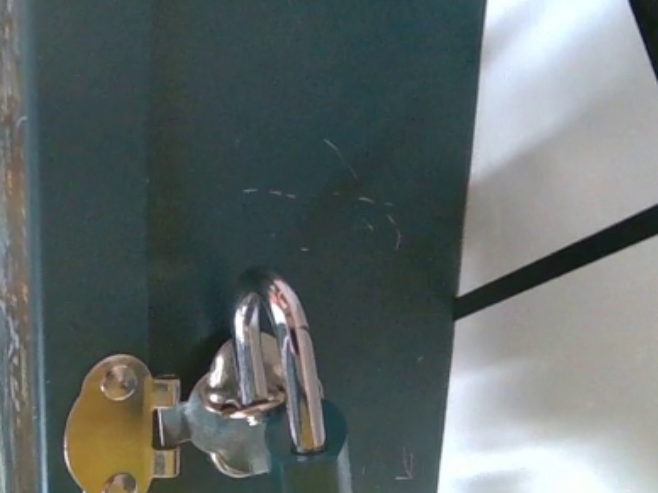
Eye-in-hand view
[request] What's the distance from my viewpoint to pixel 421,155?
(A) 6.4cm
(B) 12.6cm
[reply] (B) 12.6cm
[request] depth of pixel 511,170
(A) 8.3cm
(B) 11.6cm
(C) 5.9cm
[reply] (B) 11.6cm
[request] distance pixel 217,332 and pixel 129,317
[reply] 1.8cm
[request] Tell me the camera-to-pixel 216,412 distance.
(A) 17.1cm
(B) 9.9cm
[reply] (B) 9.9cm
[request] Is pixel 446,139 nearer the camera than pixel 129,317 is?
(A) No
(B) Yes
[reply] (A) No
